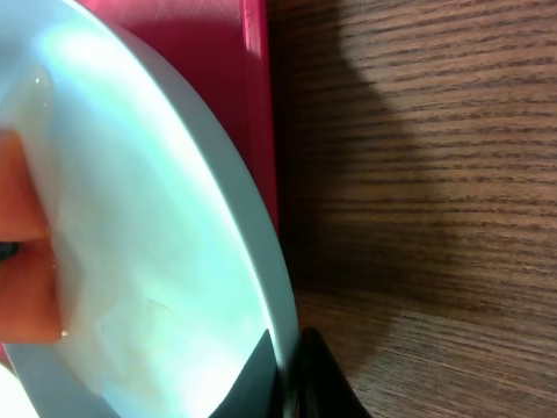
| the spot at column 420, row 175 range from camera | 8.9 cm. |
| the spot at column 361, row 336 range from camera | 10.9 cm. |
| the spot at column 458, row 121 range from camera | 8.3 cm. |
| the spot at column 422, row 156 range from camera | 8.8 cm. |
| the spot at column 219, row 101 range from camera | 11.2 cm. |
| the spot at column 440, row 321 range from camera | 9.6 cm. |
